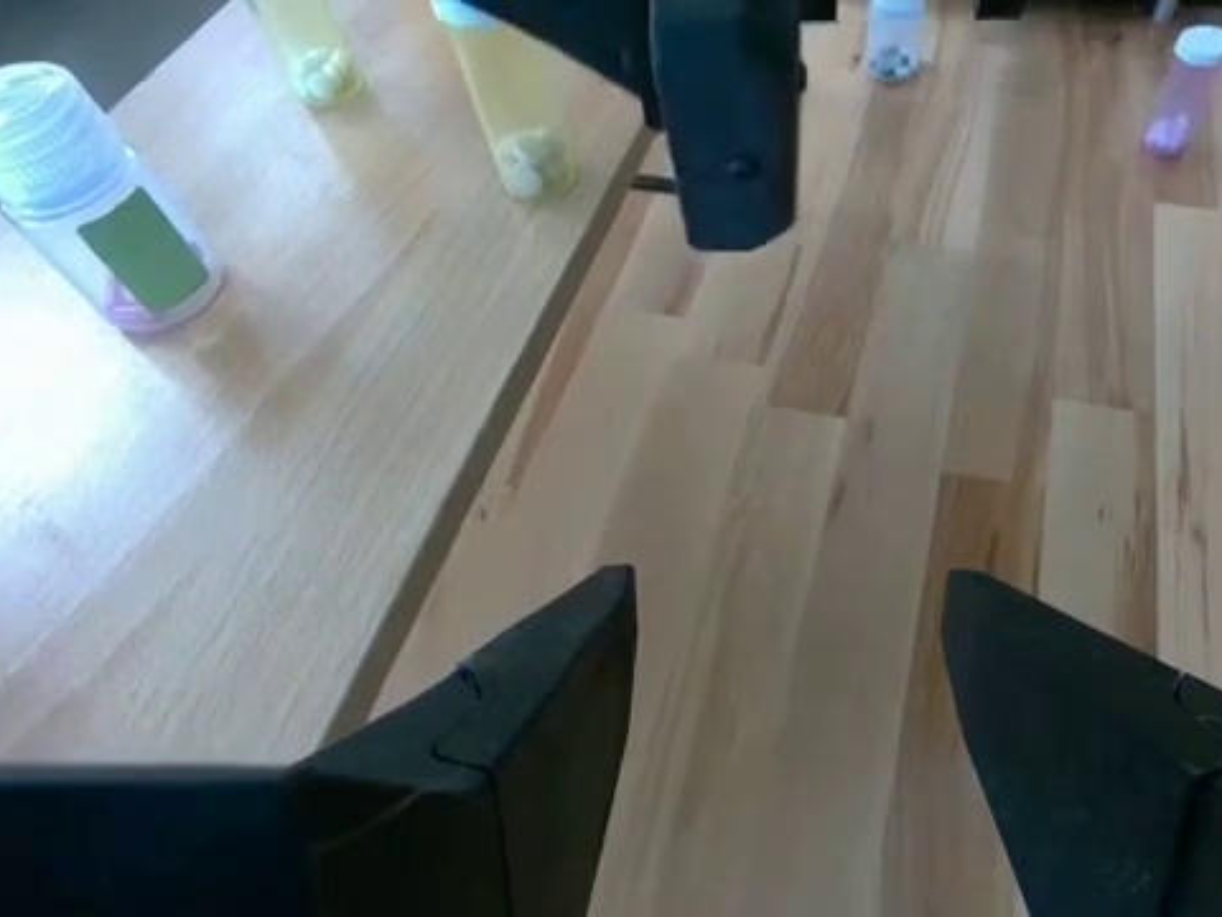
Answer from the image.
### Please check if the green label's width goes beyond 8mm.
yes

### From the camera, how far is the small pinkish bottle located at <1202, 49>? Give it in mm.
408mm

### Which one is more in the foreground, the yellowish bottle located at <535, 90> or the green label?
the green label

